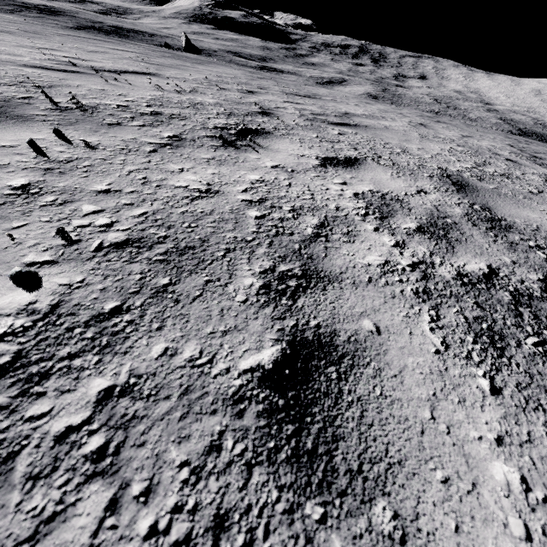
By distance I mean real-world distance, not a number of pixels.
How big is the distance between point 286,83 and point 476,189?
1124cm

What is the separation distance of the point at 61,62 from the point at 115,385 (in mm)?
6046

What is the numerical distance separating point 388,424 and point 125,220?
47.9 inches

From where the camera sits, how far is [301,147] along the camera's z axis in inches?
108

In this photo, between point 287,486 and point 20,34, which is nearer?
point 287,486

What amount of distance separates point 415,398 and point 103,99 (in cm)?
375

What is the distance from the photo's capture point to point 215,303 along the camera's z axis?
0.88 metres

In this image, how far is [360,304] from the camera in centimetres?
99

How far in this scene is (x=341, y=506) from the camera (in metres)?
0.53

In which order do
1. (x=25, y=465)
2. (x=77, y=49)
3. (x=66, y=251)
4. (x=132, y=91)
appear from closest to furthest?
(x=25, y=465), (x=66, y=251), (x=132, y=91), (x=77, y=49)

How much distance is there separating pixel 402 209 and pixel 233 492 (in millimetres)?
1806

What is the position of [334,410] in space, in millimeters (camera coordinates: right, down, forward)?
(150, 336, 669)

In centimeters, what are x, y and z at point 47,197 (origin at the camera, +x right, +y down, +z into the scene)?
(-102, -34, 123)

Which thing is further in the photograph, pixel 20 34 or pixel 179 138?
pixel 20 34

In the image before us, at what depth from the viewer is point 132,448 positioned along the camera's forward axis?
0.55m

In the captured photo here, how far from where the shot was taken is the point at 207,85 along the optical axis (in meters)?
5.44

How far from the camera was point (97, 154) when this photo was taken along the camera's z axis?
68.2 inches

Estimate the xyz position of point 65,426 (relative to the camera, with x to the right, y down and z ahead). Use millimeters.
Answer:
(-423, 312, 556)

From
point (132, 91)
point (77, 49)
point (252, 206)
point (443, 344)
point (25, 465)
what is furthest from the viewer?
point (77, 49)

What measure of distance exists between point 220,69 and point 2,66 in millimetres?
8732

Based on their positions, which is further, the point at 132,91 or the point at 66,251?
the point at 132,91

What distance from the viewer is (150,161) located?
1.77 meters

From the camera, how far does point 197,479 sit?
52cm
